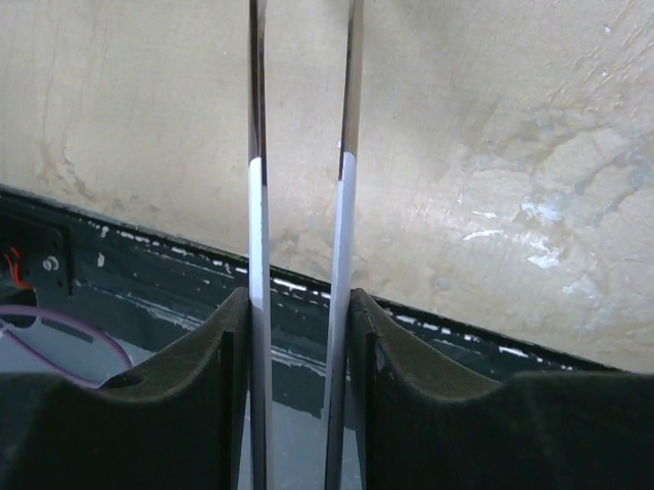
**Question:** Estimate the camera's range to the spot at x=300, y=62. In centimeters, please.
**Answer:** Estimated at 26.7cm.

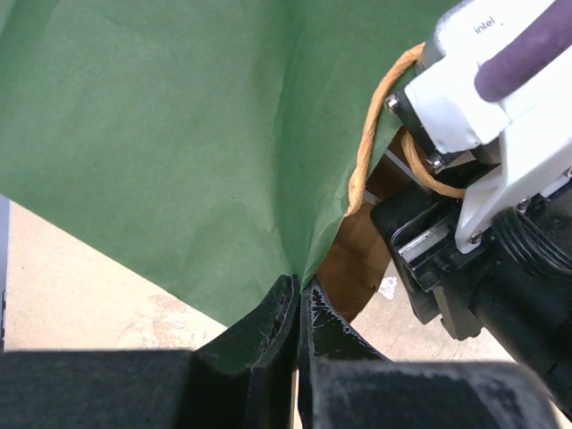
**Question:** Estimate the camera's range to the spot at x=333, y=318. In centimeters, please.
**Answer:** Estimated at 9.6cm.

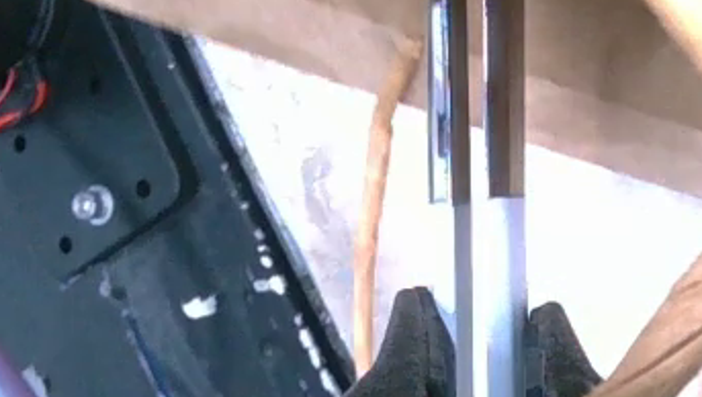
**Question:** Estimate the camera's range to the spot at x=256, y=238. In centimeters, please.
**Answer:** Estimated at 29.5cm.

